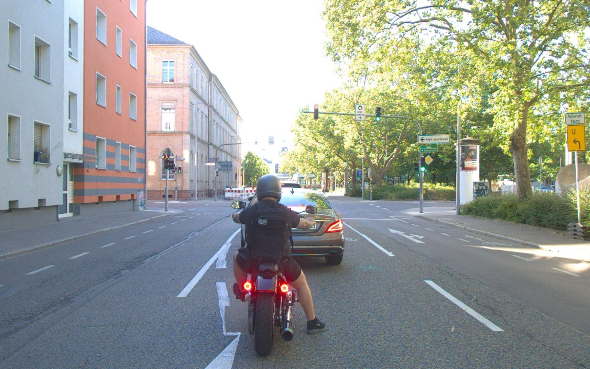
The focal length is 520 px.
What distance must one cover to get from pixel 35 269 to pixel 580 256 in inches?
464

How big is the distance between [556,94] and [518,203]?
26.3ft

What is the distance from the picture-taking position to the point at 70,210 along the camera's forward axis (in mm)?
21427

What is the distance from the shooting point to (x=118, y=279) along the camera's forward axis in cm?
869

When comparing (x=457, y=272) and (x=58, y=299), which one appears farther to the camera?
(x=457, y=272)

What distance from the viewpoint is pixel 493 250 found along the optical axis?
12931 mm

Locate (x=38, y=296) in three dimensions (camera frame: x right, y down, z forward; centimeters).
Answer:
(-366, 153, 745)

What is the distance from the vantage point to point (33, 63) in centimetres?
1735

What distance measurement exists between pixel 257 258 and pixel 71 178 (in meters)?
19.0

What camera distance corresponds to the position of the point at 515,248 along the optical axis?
44.8 ft

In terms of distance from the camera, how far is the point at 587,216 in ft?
50.5

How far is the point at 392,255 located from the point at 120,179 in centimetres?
1858

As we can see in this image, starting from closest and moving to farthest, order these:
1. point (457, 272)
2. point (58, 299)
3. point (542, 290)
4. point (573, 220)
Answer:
point (58, 299) → point (542, 290) → point (457, 272) → point (573, 220)

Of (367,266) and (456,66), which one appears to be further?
(456,66)

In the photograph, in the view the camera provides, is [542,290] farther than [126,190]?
No

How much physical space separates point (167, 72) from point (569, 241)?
46.1m

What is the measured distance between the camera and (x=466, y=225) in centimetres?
2019

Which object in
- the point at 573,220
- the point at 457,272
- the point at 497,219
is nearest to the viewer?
the point at 457,272

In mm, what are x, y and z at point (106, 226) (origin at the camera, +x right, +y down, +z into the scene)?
(-6850, 1440, 19010)

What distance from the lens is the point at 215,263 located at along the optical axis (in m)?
10.3

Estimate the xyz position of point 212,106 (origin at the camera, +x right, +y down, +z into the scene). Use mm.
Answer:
(-9603, -8593, 60553)

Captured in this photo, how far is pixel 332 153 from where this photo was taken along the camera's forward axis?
7354cm

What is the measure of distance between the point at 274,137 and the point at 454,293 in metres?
44.9
